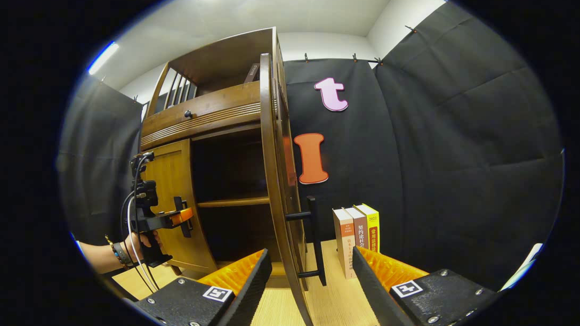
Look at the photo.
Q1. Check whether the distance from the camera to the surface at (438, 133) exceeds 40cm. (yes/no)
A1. Yes.

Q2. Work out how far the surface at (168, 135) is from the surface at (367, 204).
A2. 106.3cm.

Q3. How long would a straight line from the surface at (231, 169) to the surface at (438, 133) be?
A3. 107.5cm.

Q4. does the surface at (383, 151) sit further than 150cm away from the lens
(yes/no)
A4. No.

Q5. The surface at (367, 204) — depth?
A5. 91.2cm.

